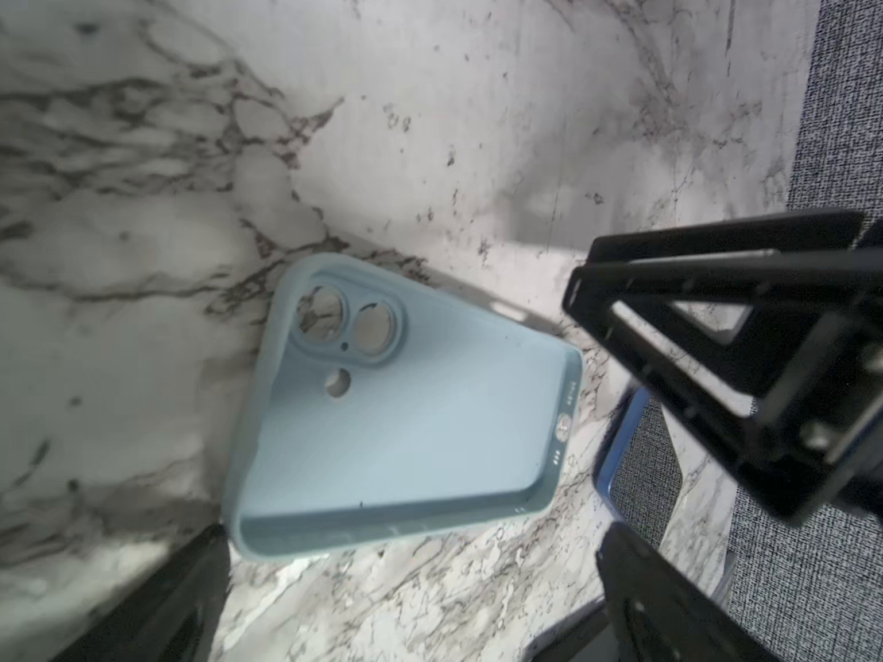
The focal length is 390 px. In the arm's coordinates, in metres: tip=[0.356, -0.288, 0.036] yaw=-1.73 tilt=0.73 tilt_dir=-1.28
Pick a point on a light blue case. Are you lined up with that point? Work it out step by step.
Light blue case: at (435, 450)
Where the gripper would land if it went straight down: (344, 492)
Error right in the image ≈ 0.036 m
Error up in the image ≈ 0.002 m
Image right, in the arm's axes = (cos(yaw), sin(yaw)) = (cos(-1.73), sin(-1.73)) = (-0.159, -0.987)
Image up, in the arm's axes = (-sin(yaw), cos(yaw)) = (0.987, -0.159)
Move = error right × image right + error up × image up = 0.036 × (-0.159, -0.987) + 0.002 × (0.987, -0.159) = (-0.004, -0.036) m
Goal = tip + move = (0.356, -0.288) + (-0.004, -0.036) = (0.352, -0.324) m
Length of the move = √((-0.004)² + (-0.036)²) = 0.036 m
Lined up (within 0.02 m)? 0.036 ≥ 0.02, so no
